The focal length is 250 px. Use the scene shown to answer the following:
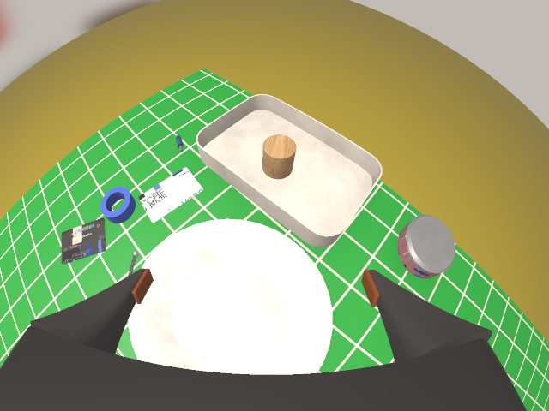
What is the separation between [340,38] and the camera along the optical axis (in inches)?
86.49

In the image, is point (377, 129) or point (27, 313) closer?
point (27, 313)

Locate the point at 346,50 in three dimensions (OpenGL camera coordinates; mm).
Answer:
(691, 1501, -2053)

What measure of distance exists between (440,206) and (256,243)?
52.33 inches

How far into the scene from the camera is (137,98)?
152.7 cm

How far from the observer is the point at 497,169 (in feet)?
4.704

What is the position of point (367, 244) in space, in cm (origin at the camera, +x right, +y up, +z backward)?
(12.3, -5.2, -31.7)

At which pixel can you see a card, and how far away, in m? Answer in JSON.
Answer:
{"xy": [170, 194], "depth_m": 0.336}

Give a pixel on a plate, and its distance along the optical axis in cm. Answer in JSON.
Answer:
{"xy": [233, 303], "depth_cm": 26.8}

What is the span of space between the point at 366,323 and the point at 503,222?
1.704 metres

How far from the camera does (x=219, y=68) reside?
1734 millimetres

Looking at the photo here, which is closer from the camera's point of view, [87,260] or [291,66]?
[87,260]

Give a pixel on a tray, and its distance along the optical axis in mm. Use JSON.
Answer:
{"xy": [313, 177], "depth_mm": 361}

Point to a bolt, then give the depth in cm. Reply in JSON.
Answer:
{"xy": [132, 265], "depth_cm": 27.8}

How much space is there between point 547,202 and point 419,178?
1671 millimetres

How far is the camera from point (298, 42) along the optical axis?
6.732 feet

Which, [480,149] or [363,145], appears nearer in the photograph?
[363,145]

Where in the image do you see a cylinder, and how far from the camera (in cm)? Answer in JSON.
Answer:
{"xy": [278, 156], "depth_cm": 31.7}

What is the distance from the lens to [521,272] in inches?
40.18

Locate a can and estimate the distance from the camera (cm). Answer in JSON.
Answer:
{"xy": [425, 247], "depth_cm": 28.1}

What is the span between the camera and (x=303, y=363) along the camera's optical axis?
0.751 ft

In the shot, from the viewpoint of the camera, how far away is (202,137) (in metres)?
0.363

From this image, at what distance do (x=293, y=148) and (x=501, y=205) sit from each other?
1824mm
